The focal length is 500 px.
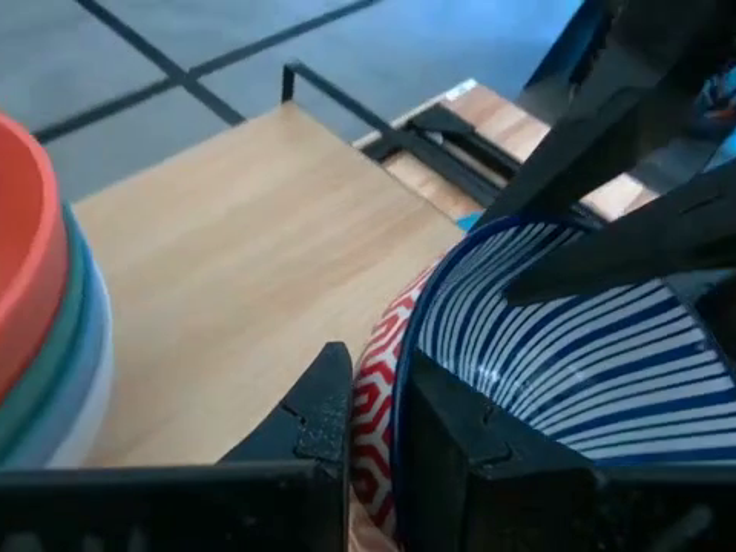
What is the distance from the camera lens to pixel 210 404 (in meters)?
0.24

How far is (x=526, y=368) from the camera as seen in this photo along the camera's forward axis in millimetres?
157

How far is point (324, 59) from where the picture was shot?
6.988 ft

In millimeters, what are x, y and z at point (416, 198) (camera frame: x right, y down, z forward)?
(34, -56, 367)

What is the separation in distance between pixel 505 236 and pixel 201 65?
2.11 metres

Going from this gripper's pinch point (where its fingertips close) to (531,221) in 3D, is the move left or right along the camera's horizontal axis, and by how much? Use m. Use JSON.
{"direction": "right", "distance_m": 0.045}

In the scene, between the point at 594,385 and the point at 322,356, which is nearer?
the point at 322,356

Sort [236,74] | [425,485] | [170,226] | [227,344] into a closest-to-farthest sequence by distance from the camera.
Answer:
[425,485], [227,344], [170,226], [236,74]

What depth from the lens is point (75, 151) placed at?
155.4cm

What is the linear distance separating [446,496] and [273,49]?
2.33 metres

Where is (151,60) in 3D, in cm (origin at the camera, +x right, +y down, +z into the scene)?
(-87.2, -86.7, 192.6)

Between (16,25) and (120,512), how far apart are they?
2.61 meters

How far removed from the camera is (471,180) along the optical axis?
60.5 cm

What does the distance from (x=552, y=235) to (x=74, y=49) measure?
2.33 m

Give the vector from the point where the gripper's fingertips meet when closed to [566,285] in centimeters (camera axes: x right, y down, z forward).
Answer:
(5.4, -1.7, 3.4)

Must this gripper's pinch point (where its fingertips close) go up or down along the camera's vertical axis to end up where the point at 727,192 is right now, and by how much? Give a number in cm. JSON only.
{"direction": "up", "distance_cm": 4.0}

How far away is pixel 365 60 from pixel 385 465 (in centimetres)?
231.8

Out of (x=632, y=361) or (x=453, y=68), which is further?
(x=453, y=68)

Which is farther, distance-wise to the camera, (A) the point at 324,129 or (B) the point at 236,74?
(B) the point at 236,74

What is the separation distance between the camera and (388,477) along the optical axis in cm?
8.5

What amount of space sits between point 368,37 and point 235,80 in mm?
740

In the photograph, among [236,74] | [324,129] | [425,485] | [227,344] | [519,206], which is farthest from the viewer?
[236,74]

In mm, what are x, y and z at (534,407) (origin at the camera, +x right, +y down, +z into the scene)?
(51, 40, 156)

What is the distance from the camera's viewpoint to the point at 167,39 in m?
2.06

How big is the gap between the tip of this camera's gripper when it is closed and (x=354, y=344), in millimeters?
175

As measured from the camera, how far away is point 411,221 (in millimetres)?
352

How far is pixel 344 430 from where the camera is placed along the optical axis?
69 millimetres
